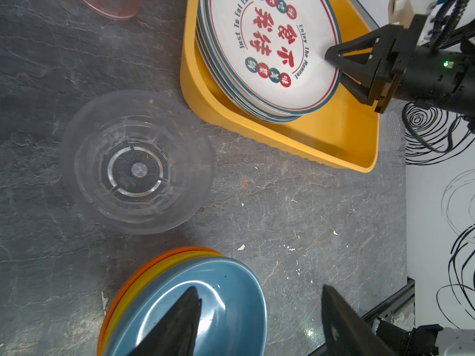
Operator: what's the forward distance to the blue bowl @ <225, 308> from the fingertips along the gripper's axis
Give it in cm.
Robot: Around 5.7 centimetres.
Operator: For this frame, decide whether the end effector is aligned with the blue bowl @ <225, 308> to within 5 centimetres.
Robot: No.
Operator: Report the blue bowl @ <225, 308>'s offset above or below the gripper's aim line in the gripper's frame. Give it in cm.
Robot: Down: 9.8 centimetres.
